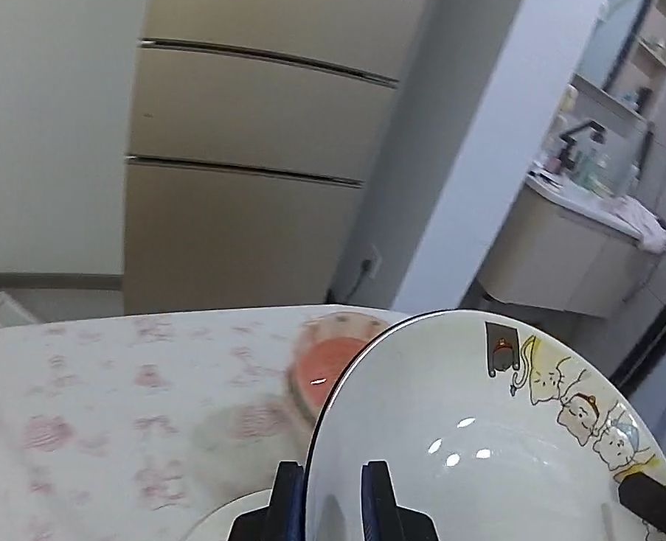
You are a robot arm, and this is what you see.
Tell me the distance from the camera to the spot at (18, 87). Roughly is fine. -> about 109 centimeters
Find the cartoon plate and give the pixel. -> (492, 494)
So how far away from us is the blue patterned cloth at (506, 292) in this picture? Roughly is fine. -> I can't answer that: there isn't a blue patterned cloth in the photo.
